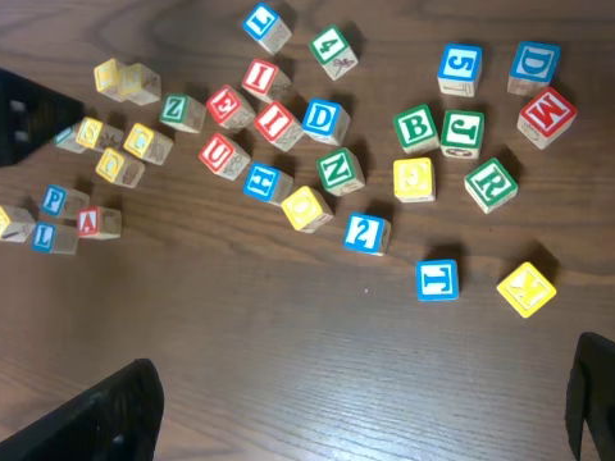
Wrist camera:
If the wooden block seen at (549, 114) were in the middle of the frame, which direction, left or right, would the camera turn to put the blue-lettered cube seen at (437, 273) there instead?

Left

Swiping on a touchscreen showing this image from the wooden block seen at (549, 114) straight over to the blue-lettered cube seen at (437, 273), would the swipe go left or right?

Left

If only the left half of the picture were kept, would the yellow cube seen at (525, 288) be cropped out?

Yes

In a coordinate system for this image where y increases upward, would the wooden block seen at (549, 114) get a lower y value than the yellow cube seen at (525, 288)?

No

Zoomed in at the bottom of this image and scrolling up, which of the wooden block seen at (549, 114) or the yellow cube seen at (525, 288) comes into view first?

The yellow cube

